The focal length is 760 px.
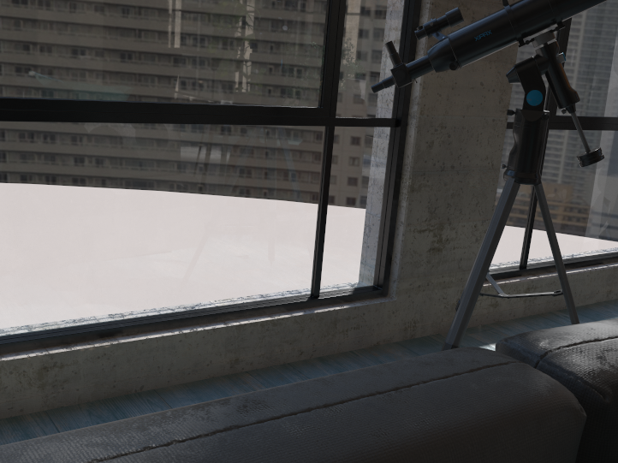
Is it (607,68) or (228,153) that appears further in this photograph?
(607,68)

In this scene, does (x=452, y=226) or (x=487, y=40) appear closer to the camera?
(x=487, y=40)

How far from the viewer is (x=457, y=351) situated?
983 mm

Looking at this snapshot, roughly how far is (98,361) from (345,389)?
1506 millimetres

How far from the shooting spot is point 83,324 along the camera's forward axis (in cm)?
221

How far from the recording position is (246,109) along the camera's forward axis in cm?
232

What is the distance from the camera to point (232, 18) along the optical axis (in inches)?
87.8

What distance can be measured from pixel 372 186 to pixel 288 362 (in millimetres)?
683

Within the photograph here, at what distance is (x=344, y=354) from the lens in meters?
2.68

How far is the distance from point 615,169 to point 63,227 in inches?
98.3

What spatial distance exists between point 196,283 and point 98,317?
32 cm

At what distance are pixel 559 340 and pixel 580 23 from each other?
238cm

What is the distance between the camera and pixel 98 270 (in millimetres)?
2188

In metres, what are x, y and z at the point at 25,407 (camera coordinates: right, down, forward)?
(-0.78, 0.48, 2.09)

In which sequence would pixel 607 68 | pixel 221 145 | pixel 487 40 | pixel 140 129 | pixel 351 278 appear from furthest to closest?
pixel 607 68 → pixel 351 278 → pixel 221 145 → pixel 140 129 → pixel 487 40

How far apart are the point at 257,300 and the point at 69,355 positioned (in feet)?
2.12

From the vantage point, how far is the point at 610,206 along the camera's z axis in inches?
138

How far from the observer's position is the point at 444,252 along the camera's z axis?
287cm

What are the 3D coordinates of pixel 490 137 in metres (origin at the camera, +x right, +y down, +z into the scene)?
(0.68, -0.35, 2.85)

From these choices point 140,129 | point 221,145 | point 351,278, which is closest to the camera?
point 140,129

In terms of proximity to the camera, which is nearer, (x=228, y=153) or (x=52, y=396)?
(x=52, y=396)

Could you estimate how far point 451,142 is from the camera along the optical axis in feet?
9.00

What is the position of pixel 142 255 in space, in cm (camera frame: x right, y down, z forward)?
(-49, 7, 226)
